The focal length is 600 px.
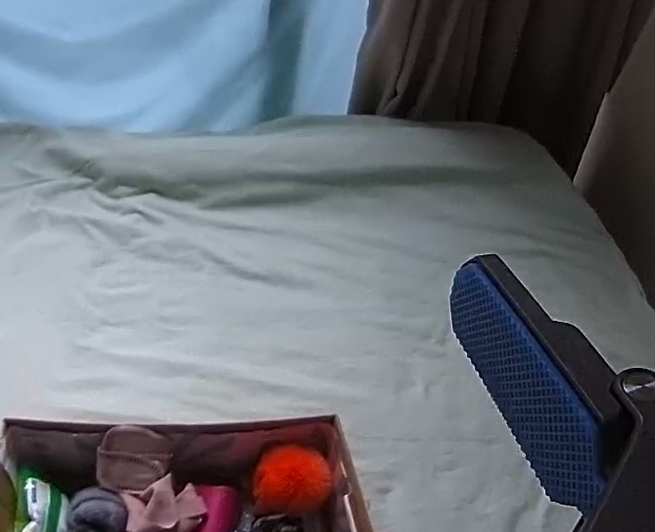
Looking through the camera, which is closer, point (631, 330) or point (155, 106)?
point (631, 330)

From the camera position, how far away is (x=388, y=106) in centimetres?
104.8

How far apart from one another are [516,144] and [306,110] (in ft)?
1.384

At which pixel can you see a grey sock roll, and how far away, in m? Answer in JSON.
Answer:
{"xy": [96, 514], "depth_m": 0.472}

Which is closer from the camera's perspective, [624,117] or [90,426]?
[90,426]

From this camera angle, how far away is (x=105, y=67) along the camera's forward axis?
1004 mm

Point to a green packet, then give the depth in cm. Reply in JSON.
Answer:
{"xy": [37, 524], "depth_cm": 44.7}

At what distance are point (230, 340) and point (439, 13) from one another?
2.028 feet

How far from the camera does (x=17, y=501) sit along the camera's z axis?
466 mm

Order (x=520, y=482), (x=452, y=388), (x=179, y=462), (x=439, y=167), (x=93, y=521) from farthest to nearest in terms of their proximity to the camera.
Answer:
(x=439, y=167)
(x=452, y=388)
(x=520, y=482)
(x=179, y=462)
(x=93, y=521)

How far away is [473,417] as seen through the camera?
69.8 cm

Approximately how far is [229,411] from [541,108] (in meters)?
0.894

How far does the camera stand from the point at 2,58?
0.936 meters

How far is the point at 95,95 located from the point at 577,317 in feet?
2.999

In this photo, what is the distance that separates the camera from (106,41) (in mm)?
971

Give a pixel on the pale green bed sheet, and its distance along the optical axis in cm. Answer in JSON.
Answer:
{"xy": [202, 250], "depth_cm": 81.3}

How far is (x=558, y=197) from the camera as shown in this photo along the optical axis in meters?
1.001

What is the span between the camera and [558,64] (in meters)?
1.106

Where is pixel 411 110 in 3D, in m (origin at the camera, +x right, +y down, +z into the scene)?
(0.157, -0.275, 1.072)

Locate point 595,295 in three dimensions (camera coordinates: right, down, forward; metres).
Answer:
(0.412, 0.069, 0.870)

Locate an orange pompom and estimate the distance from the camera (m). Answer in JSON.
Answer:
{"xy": [292, 475], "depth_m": 0.538}
